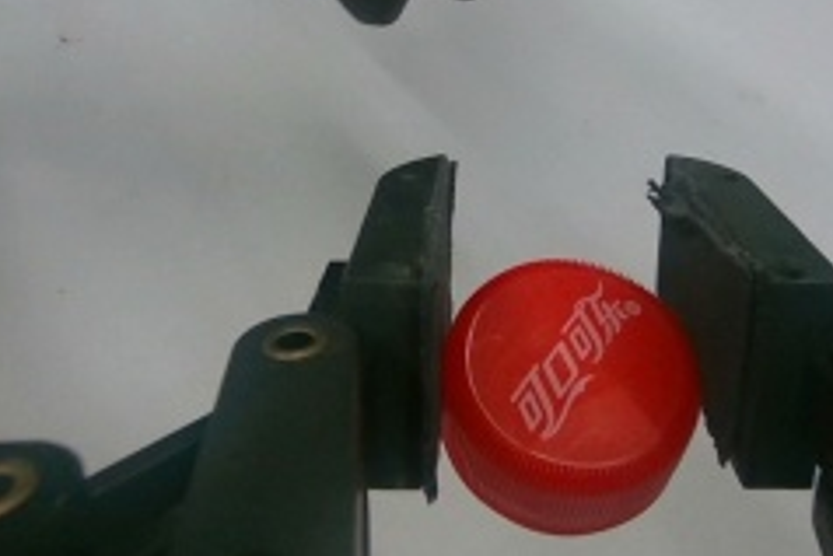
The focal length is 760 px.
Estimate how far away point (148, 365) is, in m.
0.24
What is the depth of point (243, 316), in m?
0.25
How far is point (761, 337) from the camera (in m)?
0.07
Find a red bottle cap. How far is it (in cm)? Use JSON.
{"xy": [572, 393], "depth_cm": 8.0}
